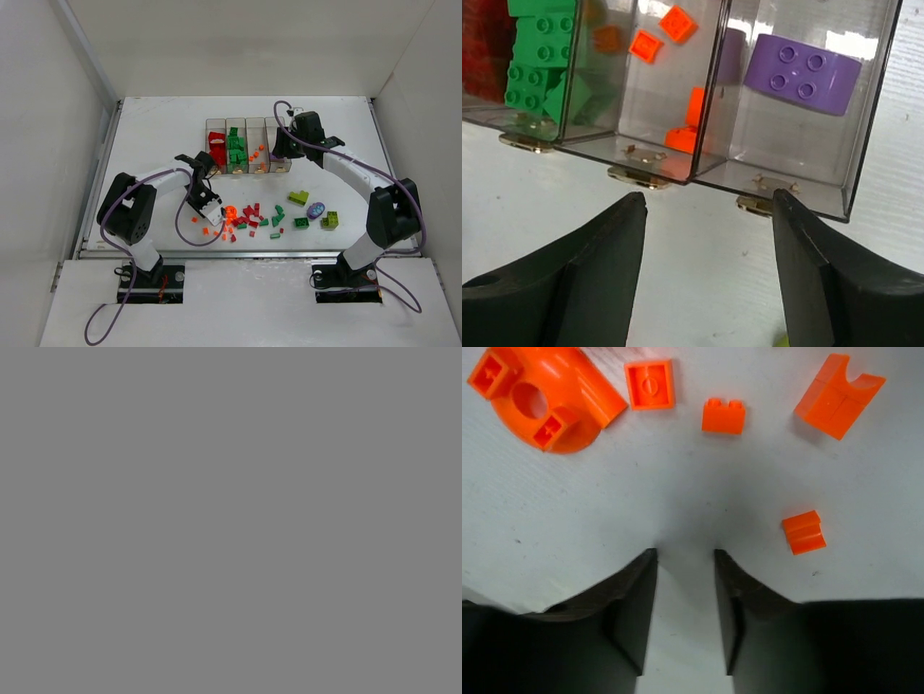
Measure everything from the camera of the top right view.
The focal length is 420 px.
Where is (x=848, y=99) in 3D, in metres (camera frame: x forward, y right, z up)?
(0.230, 0.089, 0.042)

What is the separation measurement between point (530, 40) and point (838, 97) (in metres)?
0.189

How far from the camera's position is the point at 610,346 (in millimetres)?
104

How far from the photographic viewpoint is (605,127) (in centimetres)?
27.3

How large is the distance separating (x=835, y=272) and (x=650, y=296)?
0.246m

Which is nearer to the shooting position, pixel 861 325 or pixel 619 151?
pixel 861 325

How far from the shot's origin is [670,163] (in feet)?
0.773

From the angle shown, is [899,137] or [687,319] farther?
[687,319]

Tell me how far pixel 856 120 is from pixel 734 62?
0.079 metres

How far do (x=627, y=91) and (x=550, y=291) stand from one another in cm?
22.4

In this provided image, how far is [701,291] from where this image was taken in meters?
0.290

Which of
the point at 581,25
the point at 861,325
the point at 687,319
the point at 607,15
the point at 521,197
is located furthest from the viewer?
the point at 521,197

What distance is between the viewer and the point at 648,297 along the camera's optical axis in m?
0.305

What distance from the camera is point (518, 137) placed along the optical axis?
26.9 cm

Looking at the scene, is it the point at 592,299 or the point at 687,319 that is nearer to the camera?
the point at 592,299

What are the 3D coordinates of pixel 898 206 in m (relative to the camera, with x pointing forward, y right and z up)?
(0.237, 0.120, -0.019)

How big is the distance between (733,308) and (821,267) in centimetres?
21.7

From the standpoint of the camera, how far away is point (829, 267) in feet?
0.257

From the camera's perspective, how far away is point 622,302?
117 millimetres

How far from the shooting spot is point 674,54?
0.873 feet

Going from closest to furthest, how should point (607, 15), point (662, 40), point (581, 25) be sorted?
point (581, 25), point (607, 15), point (662, 40)

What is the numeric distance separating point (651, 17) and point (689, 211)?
129mm

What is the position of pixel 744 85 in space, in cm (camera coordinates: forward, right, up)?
(25.6, 3.2, 5.4)
